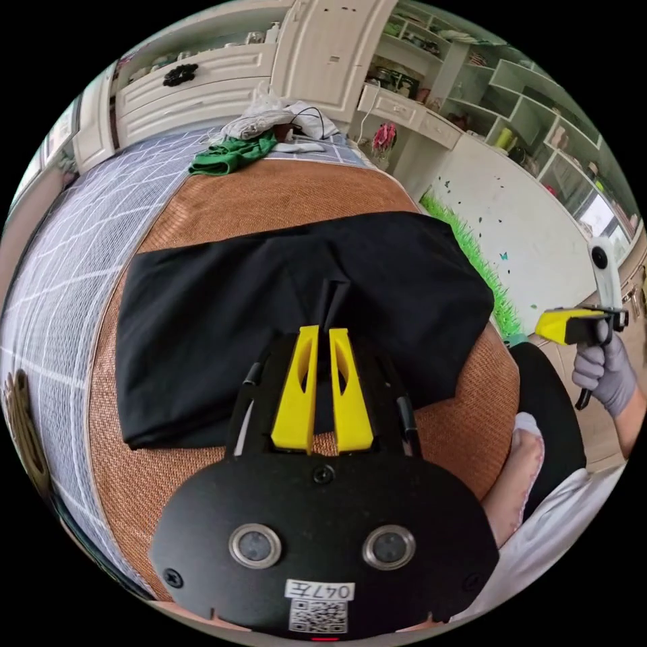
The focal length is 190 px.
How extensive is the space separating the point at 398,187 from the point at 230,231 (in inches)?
35.54

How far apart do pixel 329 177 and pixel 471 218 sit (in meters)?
1.99

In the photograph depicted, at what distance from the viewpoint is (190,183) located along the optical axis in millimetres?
524

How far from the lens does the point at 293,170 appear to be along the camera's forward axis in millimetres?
676

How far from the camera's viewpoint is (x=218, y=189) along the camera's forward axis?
53.0 cm

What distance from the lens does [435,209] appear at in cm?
206.1

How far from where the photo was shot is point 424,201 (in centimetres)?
219.6

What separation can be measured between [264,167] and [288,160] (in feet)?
0.55

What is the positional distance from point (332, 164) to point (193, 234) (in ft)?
2.64

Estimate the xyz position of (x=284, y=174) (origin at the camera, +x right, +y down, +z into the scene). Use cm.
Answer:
(-17.6, -65.7, 64.4)

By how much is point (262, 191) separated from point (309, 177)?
0.797ft

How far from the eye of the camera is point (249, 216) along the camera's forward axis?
492mm

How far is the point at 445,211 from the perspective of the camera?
1914 millimetres

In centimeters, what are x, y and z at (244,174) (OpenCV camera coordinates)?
(-33.9, -64.5, 59.7)

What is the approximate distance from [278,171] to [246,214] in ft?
1.22

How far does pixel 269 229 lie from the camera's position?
48.2 centimetres

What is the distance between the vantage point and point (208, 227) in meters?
0.45

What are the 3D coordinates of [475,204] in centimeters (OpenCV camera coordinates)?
(170.3, -140.9, 147.4)
